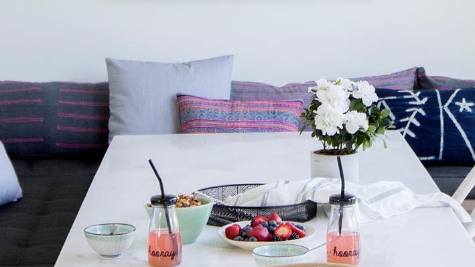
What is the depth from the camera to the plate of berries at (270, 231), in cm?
304.1
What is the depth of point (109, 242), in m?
2.930
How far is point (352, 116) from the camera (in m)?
3.375
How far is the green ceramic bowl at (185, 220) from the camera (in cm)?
302.1
